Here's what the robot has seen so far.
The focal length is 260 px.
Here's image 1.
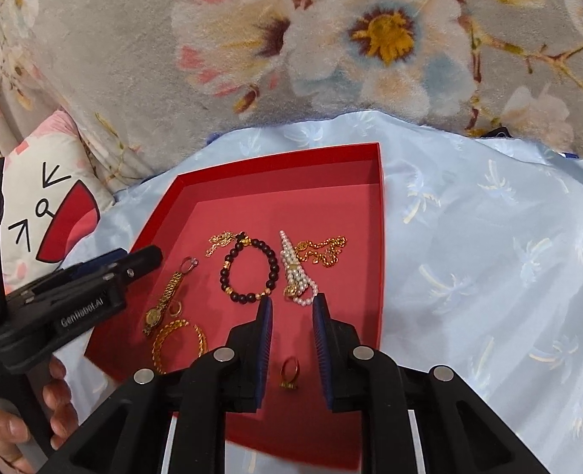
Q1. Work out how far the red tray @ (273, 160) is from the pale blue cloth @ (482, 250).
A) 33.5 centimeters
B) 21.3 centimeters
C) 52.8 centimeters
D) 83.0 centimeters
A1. B

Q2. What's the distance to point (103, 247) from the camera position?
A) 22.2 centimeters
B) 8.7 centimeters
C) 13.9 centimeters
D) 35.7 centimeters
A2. D

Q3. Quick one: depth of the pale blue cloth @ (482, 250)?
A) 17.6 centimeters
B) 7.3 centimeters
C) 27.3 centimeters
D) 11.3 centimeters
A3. A

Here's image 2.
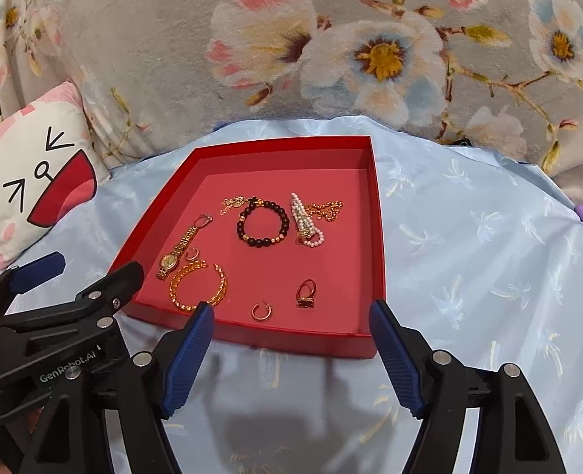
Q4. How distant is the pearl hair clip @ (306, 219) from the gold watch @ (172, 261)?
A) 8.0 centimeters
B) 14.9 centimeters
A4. B

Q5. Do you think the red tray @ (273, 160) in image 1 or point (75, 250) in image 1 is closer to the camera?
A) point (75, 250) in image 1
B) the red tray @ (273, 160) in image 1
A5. B

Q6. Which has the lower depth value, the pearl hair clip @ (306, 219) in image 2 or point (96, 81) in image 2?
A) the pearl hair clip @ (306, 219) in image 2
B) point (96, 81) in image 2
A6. A

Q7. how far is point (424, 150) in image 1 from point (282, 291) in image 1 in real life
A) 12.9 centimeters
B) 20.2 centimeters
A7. B

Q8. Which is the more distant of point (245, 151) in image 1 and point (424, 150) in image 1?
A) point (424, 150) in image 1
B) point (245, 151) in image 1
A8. B

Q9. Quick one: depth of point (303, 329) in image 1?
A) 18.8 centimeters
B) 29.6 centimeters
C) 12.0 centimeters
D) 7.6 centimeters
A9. A

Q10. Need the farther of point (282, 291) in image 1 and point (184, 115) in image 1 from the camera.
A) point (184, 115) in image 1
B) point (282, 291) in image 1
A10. A

